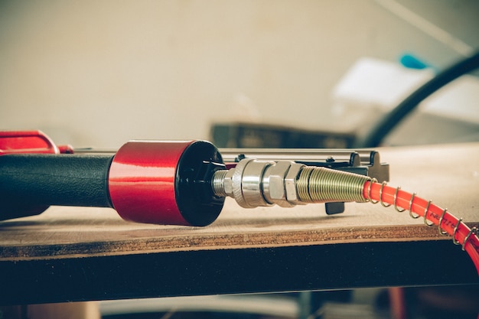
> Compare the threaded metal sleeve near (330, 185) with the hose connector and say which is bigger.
The hose connector, in real size.
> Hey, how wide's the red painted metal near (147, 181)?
roughly 1.7in
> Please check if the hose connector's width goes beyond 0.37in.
yes
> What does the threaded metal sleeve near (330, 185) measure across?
Best guess: 0.6in.
